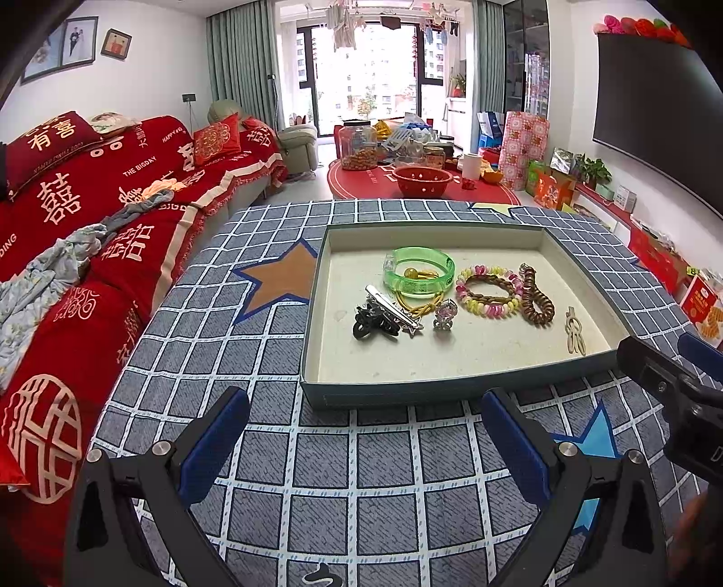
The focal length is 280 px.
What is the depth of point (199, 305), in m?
0.27
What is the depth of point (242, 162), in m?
1.45
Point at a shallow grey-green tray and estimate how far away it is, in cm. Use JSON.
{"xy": [452, 394], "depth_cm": 17.0}
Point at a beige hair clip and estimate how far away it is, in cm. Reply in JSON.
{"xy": [575, 337], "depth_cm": 21.1}
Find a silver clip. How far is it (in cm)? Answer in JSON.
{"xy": [390, 309], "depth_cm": 23.5}
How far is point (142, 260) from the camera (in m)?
0.66
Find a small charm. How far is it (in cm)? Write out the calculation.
Pixel: (445, 313)
Edges: (444, 331), (447, 299)
Size in the image = sqrt((447 - 444)^2 + (331 - 299)^2) = 32 px
True size ≈ 2.5 cm
Depth = focal length * true size / size in the image = 280 * 2.5 / 32 = 21.9 cm
